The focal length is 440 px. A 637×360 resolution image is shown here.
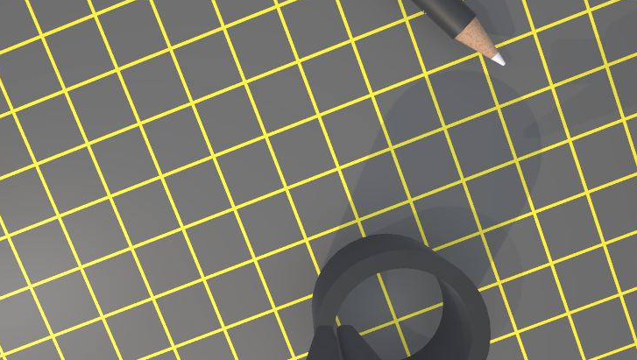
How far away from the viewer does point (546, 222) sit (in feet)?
0.942

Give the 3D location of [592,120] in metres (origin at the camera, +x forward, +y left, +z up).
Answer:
(0.284, -0.173, 0.037)

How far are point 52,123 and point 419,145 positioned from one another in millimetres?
232

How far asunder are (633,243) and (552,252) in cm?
5.2

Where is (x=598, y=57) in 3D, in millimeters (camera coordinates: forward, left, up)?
(282, -174, 76)

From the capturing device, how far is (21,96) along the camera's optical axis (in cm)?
26.7

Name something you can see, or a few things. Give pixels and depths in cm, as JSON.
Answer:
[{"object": "marker", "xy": [450, 15], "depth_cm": 25.9}]

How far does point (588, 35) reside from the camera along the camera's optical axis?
0.922 ft

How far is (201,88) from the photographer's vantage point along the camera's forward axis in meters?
0.272

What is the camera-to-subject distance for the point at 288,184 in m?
0.278

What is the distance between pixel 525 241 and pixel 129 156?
26.0cm

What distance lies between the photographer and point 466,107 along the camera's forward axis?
280 millimetres

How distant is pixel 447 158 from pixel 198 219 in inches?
6.44

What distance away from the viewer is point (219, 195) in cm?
27.6

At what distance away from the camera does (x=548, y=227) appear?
0.287 meters
